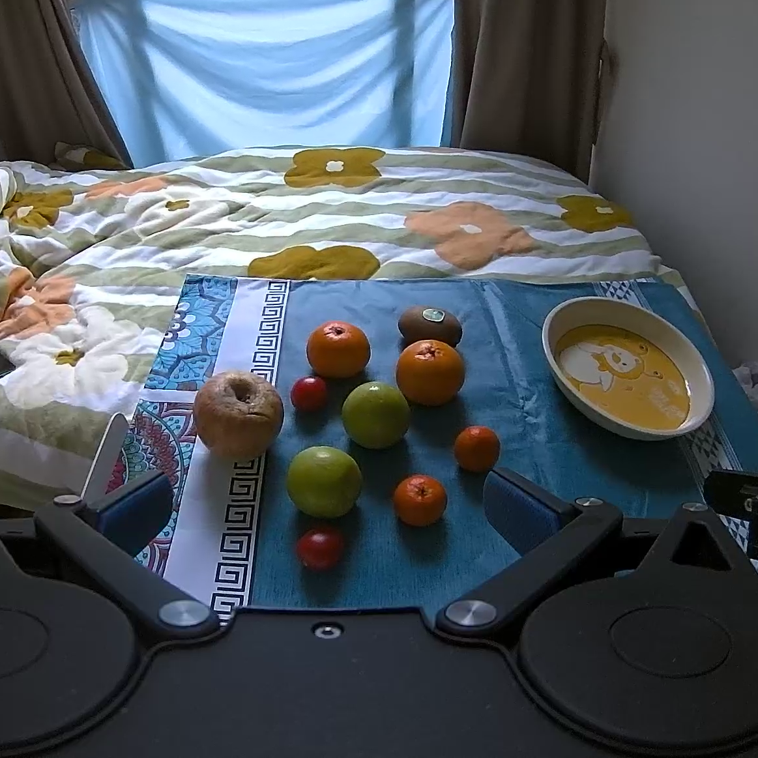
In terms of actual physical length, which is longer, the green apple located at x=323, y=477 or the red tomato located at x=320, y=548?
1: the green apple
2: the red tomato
1
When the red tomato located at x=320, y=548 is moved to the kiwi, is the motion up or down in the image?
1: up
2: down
1
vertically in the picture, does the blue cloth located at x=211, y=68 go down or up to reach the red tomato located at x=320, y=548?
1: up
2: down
2
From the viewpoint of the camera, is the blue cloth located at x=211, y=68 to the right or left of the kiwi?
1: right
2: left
2
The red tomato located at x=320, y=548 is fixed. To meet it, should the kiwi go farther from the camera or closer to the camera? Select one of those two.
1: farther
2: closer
2
